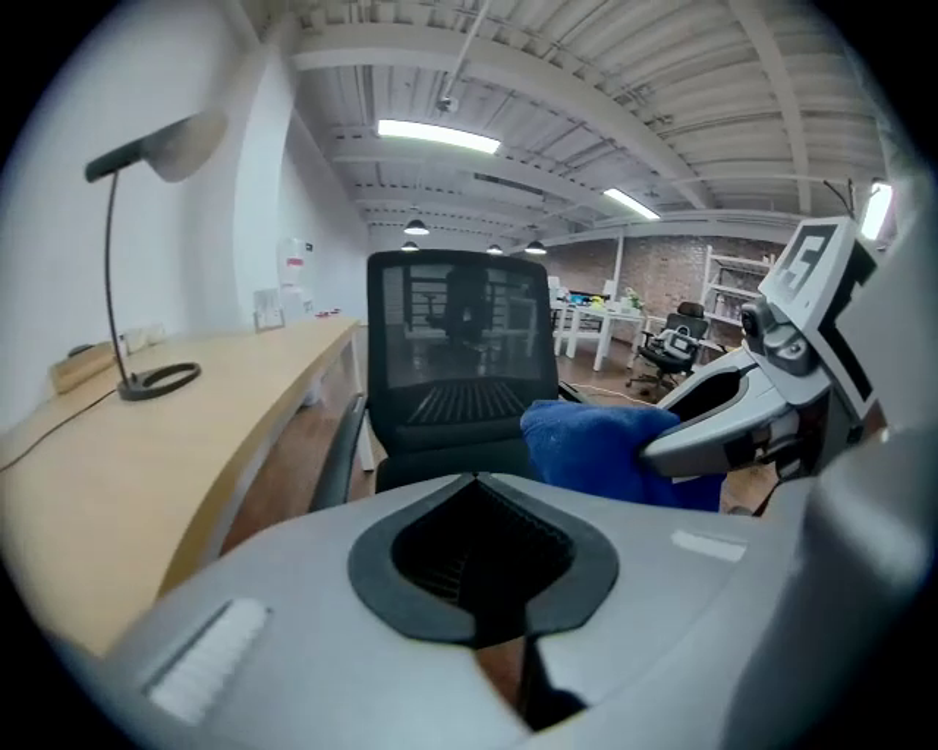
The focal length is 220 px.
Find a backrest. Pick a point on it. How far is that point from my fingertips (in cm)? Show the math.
Where the fingertips would meet: pixel (484, 469), depth ≈ 11.0 cm
Backrest: pixel (460, 340), depth ≈ 54.4 cm
Forward = object depth - fingertip depth = 54.4 - 11.0 = 43.4 cm
Right of the fingertips ≈ -2.9 cm
Down from the fingertips ≈ -12.1 cm
Straight-line distance = √(forward² + right² + down²) = √(43.4² + (-2.9)² + (-12.1)²) = 45.1 cm
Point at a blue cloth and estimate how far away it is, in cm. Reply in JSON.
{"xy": [581, 446], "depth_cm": 14.4}
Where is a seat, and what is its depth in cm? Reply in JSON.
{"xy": [671, 350], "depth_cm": 182.9}
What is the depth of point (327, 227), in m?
2.577
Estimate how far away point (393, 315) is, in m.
0.497
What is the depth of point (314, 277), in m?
2.368
